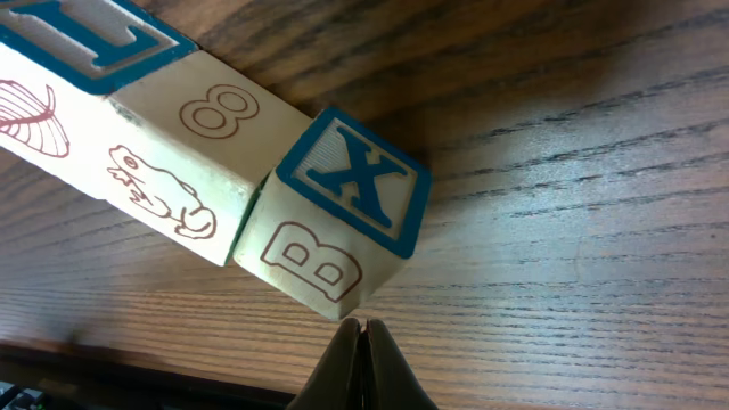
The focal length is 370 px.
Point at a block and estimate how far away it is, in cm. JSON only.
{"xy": [327, 239], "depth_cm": 7.1}
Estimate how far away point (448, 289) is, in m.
0.115
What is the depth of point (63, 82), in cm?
6.6
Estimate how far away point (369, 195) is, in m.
0.075
